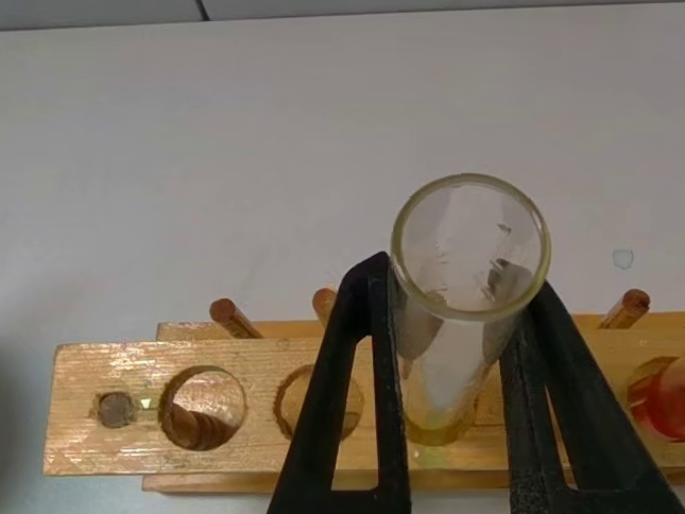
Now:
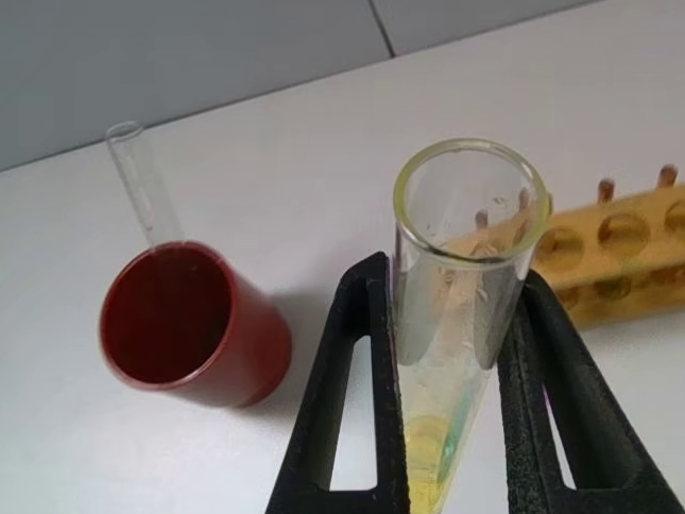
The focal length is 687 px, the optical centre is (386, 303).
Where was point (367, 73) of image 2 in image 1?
[160, 34]
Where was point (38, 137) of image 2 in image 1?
out of view
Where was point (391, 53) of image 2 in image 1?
[203, 15]
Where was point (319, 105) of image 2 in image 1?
[85, 65]
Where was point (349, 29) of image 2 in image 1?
out of view
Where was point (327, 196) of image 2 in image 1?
[58, 203]
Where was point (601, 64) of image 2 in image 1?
[487, 99]
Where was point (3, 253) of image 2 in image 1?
out of view
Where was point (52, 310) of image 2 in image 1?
out of view
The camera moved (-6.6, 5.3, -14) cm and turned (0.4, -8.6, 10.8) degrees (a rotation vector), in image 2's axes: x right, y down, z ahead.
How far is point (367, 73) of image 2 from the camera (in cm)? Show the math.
In image 1: (160, 34)
Lens distortion: small
Without the rotation = (160, 34) rotated by (-0.4, 8.6, -10.8) degrees = (226, 86)
Parallax in x = 226 − 367 = -141 px
Pixels from centre = 226 − 386 = -160 px
Depth = (focal length × move right − pixels from centre × move ahead) / parallax = (687 × (-6.6) − (-160) × (-14)) / (-141) = (-4534.2 − 2240) / (-141) = -6774.2 / (-141) = 48.0 cm
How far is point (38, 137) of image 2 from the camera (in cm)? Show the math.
In image 1: out of view, so can't triangulate
Depth ≈ 52.0 cm
